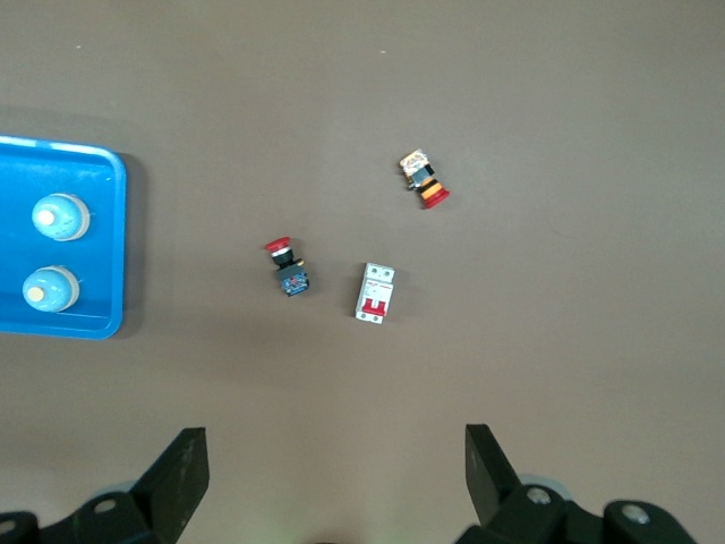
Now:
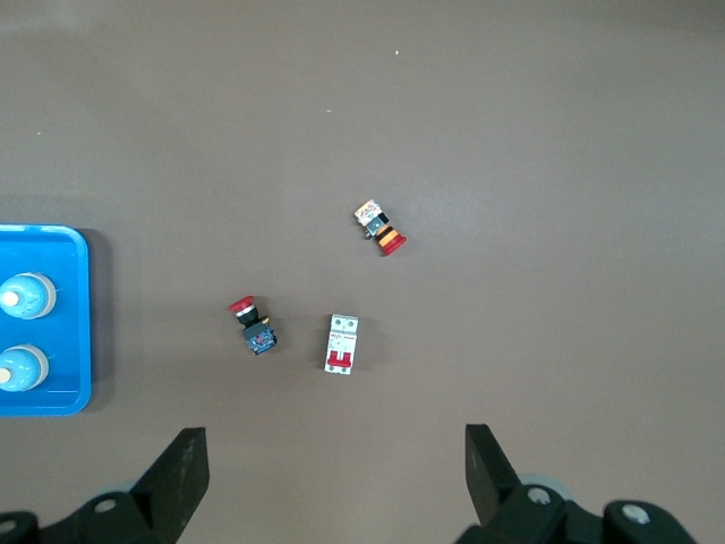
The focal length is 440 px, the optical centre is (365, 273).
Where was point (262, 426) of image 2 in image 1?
[287, 367]
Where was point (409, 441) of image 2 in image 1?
[430, 394]
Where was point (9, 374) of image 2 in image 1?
[42, 294]
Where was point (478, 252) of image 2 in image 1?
[519, 213]
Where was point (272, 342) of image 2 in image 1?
[305, 286]
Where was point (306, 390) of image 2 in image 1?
[334, 336]
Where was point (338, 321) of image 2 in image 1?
[374, 269]
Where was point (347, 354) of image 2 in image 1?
[382, 302]
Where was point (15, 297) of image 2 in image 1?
[50, 216]
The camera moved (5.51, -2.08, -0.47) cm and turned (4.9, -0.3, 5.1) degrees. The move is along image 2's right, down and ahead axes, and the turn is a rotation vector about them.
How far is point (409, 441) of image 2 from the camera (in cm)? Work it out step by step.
Same point in image 1: (430, 394)
Lens distortion: small
With the camera's turn undone = (430, 394) rotated by (-4.9, 0.3, -5.1) degrees = (447, 429)
Shift in x = 447 - 409 = 38 px
Pixels from centre = 447 - 365 = 82 px
Depth = (focal length · move right - pixels from centre · move ahead) / shift = (440 · 5.51 - 82 · (-0.47)) / 38 = (2424.4 - (-38.54)) / 38 = 2462.94 / 38 = 64.8 cm
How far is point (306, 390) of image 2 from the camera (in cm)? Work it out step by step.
Same point in image 1: (334, 336)
Lens distortion: small
With the camera's turn undone = (334, 336) rotated by (-4.9, 0.3, -5.1) degrees = (343, 377)
Shift in x = 343 - 306 = 37 px
Pixels from centre = 343 - 365 = -22 px
Depth = (focal length · move right - pixels from centre · move ahead) / shift = (440 · 5.51 - (-22) · (-0.47)) / 37 = (2424.4 - 10.34) / 37 = 2414.06 / 37 = 65.2 cm
